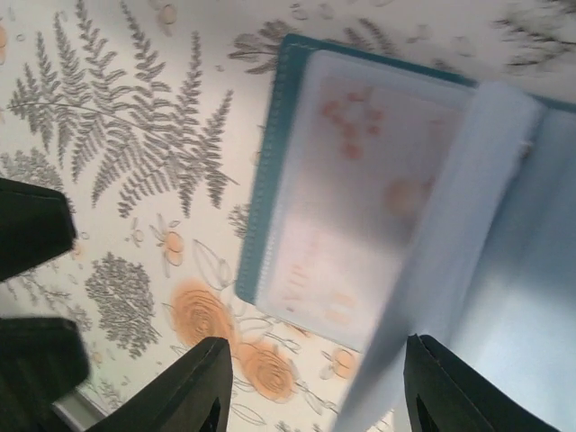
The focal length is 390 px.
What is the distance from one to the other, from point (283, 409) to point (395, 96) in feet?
0.486

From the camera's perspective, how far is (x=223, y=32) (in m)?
0.152

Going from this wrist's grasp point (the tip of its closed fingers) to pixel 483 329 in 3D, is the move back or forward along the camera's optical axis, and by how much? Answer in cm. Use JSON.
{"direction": "forward", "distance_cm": 1.9}

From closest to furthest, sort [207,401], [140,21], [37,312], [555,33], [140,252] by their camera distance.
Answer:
[207,401] → [555,33] → [140,21] → [140,252] → [37,312]

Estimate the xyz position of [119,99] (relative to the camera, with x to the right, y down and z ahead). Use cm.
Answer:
(-8.0, -5.5, 18.8)

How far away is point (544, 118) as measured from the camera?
0.330ft

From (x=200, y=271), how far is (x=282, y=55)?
0.108 m

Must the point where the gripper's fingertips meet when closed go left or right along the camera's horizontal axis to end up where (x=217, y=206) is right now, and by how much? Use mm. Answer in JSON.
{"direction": "left", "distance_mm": 40}

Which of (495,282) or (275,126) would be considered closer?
(495,282)

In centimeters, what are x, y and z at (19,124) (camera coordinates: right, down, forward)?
(-15.5, -5.3, 23.3)

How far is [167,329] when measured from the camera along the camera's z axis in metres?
0.209

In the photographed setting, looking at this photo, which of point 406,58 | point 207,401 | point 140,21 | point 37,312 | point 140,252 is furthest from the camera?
point 37,312

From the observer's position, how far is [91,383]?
26.1cm

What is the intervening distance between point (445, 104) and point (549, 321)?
0.067 meters

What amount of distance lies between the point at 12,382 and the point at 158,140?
13.4 cm

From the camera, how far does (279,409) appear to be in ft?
0.598

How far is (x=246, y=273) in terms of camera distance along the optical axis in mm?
152

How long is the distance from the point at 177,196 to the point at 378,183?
0.336 feet

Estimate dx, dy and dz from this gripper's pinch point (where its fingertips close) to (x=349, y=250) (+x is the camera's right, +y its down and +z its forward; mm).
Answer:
(12, -23, 35)

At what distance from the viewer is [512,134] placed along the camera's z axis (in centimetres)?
10.1

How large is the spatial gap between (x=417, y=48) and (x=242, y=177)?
0.083m

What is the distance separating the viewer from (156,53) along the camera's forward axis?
17.1 cm

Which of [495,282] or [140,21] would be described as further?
[140,21]

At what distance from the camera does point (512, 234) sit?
0.346 ft

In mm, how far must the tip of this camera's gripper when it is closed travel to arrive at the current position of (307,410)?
96

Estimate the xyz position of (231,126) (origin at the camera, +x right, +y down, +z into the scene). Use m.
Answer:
(-0.023, -0.037, 0.160)

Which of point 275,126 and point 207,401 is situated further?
point 275,126
